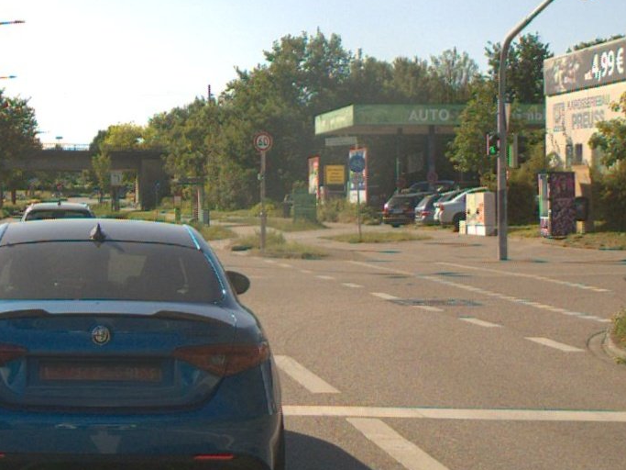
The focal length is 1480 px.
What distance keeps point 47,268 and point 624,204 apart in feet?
134

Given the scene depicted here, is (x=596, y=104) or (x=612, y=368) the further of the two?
(x=596, y=104)

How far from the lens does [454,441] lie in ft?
32.9

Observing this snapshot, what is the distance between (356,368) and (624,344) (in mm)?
3455

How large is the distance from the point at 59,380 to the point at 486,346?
1054cm

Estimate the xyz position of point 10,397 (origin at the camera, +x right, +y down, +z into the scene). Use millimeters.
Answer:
(-1314, 678, 6373)

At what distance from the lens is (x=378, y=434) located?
33.3 ft

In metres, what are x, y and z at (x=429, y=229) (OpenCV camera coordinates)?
(4.31, -0.22, 56.67)

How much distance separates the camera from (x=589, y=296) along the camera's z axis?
83.1 ft

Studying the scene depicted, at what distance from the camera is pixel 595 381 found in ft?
44.0

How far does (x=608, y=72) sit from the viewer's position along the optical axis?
5510cm

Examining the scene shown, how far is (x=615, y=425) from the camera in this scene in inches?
429

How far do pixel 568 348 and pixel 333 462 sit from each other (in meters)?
7.97

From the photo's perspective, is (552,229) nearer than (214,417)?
No

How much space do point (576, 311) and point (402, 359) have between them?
757 cm

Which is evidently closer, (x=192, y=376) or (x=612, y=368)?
(x=192, y=376)

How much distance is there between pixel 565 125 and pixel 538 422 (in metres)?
50.0

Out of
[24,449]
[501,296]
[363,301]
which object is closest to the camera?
[24,449]

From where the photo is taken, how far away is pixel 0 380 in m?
6.33

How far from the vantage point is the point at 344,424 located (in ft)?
34.5

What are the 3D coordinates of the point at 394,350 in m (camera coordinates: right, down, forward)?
(0.85, 1.16, 15.95)

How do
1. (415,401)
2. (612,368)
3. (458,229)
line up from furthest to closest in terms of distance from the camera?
(458,229)
(612,368)
(415,401)

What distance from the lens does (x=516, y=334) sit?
1804cm
